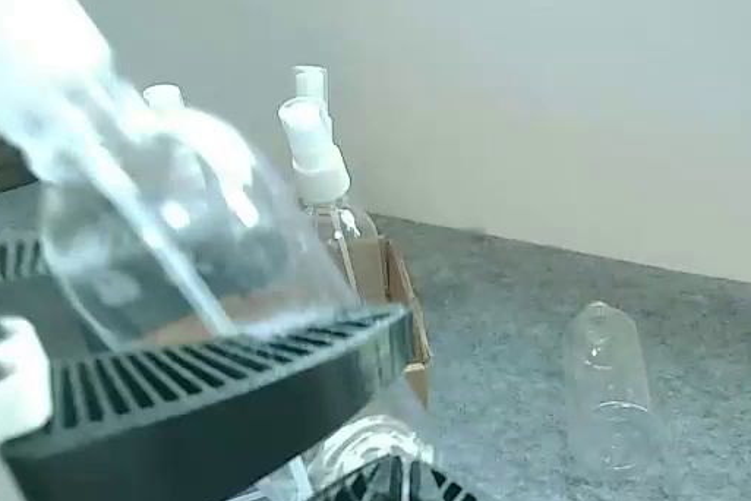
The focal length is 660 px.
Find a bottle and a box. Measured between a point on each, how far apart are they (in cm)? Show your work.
Bottle: pixel (609, 410), depth ~ 33.0 cm
Box: pixel (382, 279), depth ~ 35.8 cm
Difference across the image ~ 13.6 cm
Depth difference = 35.8 - 33.0 = 2.8 cm
Total distance = sqrt(difference across the image**2 + depth difference**2) = sqrt(13.6**2 + 2.8**2) = 13.9 cm
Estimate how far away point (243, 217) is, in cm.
10.8
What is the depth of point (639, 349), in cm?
37.5
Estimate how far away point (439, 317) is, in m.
0.412
